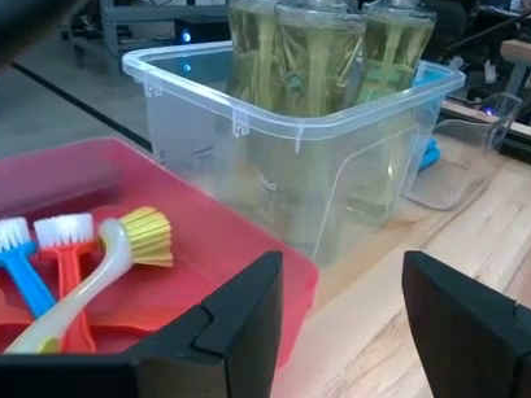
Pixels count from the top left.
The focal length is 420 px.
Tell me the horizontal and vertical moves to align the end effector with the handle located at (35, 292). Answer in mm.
left by 190, down by 95
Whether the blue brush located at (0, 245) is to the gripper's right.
No
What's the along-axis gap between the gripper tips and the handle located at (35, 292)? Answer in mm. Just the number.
140
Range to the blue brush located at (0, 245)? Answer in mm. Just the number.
291
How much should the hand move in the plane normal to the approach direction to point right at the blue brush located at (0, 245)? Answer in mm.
left by 225, down by 74
